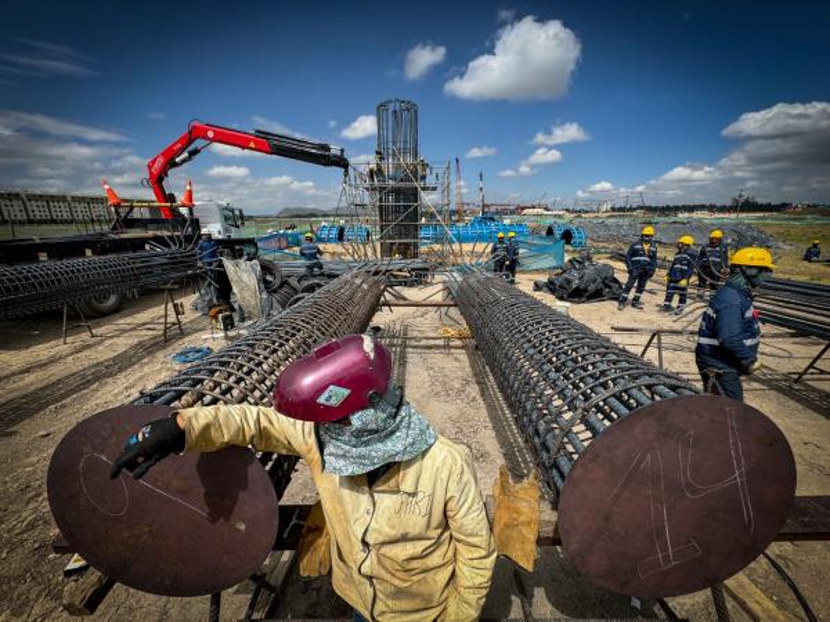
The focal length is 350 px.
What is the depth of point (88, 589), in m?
1.509
